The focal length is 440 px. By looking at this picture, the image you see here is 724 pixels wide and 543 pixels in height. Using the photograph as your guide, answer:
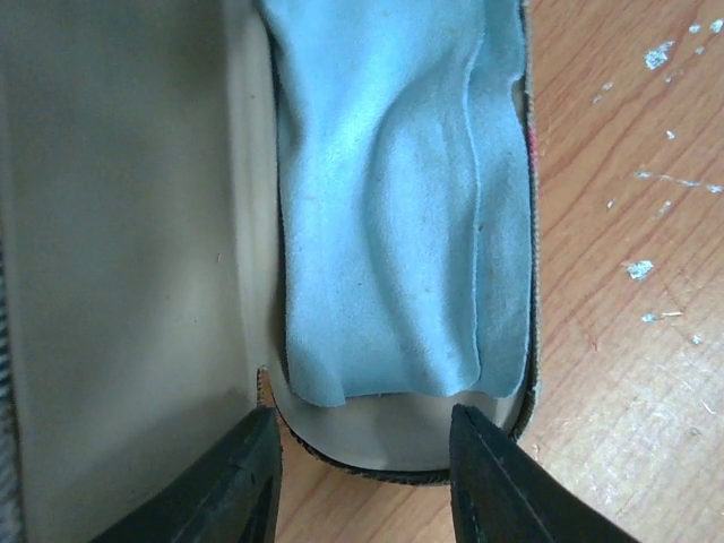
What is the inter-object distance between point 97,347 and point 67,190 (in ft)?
0.146

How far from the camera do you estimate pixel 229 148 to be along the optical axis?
11.9 centimetres

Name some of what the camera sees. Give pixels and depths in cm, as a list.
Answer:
- pale blue cloth (385, 192): 11.0 cm

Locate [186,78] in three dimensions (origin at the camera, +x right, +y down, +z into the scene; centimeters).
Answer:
(-4.7, -5.3, 12.1)

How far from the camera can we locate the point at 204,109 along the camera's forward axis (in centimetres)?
12.0

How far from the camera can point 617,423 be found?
111mm

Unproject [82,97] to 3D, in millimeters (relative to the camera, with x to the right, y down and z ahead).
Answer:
(-77, -49, 123)

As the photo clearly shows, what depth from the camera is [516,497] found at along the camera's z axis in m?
0.061

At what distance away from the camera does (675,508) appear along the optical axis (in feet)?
0.357

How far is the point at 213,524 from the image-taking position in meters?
0.062

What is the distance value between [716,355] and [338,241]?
0.099 meters

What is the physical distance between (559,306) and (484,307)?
0.81 inches

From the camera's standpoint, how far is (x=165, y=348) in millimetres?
119

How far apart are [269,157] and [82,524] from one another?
0.363ft

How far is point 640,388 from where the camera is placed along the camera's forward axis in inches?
4.36
